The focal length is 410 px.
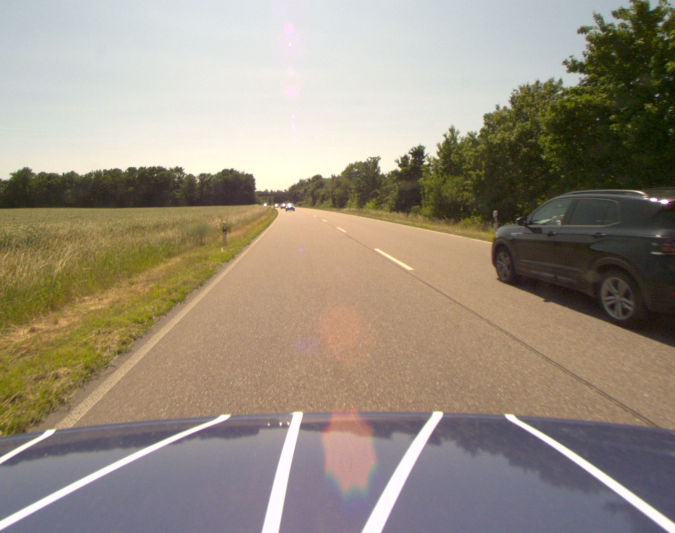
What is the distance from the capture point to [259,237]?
20.3m

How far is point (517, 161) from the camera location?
20.9m

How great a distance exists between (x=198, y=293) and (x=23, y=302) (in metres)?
2.81

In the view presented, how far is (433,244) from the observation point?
50.8 feet

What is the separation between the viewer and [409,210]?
4060cm

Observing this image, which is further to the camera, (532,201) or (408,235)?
(532,201)

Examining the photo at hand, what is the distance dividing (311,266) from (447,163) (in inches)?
980

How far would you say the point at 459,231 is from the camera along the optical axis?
1972 centimetres

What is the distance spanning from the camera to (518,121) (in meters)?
22.1

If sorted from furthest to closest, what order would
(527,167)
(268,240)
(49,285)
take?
(527,167)
(268,240)
(49,285)

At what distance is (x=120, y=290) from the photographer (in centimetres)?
893

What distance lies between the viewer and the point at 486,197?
23.2 meters

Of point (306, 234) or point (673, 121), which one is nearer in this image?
point (673, 121)

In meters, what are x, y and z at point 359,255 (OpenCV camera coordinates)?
(0.61, -0.38, 12.75)

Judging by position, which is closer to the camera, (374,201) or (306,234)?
(306,234)

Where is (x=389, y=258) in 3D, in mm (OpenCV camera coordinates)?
(1448, -290, 12100)

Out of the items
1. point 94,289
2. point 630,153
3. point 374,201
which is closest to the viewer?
point 94,289

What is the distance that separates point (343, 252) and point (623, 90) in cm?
959

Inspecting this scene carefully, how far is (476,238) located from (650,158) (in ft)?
20.8

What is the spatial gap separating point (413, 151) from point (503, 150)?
20777 mm

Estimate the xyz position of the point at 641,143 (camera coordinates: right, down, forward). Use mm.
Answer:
(8082, -3348, 11520)

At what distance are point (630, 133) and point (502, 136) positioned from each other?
9.67m

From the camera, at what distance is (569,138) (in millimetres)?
13728
